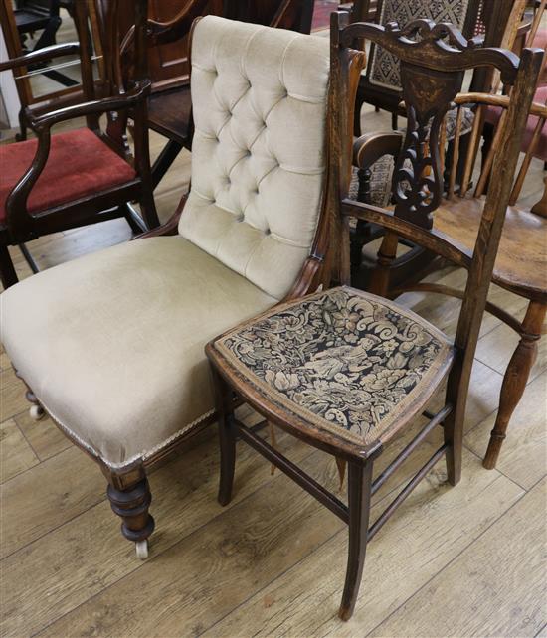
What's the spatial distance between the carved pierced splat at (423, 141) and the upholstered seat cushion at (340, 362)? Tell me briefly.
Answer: Straight line: 44cm.
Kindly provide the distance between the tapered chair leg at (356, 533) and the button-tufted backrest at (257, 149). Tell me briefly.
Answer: Roughly 80cm in a straight line.
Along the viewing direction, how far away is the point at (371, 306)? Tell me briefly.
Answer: It's about 180cm away.
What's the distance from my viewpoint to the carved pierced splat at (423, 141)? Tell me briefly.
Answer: Maybe 166cm.
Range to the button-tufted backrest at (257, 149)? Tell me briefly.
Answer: Around 186cm.
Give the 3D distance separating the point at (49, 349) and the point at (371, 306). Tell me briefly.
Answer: Estimated: 64cm.
